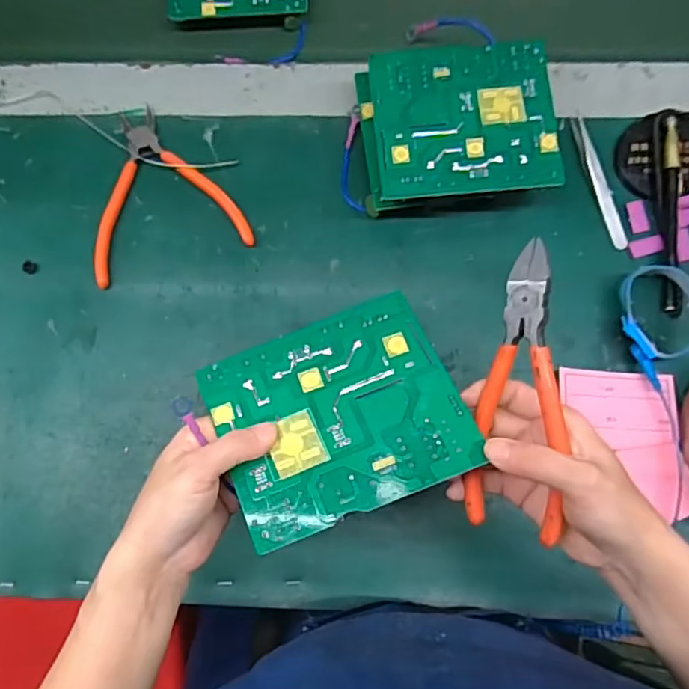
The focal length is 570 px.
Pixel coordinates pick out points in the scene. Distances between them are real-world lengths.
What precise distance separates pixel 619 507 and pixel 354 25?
1.439 feet

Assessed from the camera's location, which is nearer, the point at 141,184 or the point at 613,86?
the point at 141,184

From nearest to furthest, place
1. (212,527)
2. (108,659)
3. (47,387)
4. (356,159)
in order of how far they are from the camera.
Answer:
(108,659)
(212,527)
(47,387)
(356,159)

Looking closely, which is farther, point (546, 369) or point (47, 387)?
point (47, 387)

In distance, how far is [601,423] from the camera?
448mm

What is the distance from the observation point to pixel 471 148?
1.457 feet

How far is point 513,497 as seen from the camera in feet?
1.11

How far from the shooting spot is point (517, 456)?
29.2 cm

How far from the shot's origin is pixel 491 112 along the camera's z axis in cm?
45.0

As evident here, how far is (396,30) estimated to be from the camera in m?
0.52

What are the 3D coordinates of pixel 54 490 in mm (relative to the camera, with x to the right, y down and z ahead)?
(-221, 111, 409)

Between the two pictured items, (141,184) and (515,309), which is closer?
(515,309)

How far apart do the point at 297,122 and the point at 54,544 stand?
39.0cm

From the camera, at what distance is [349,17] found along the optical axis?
522 mm

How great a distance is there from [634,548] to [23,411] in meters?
0.42

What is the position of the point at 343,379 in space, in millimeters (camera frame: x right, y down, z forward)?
(-1, 21, 328)

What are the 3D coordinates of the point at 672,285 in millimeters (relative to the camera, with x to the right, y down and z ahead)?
(247, -42, 474)

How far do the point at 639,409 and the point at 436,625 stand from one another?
25.7 cm

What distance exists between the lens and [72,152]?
46.8cm

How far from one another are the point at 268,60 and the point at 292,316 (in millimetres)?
221

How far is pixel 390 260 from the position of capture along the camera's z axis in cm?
47.7

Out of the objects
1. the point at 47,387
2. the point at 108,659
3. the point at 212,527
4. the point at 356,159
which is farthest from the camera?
the point at 356,159

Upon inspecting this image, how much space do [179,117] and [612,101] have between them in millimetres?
353
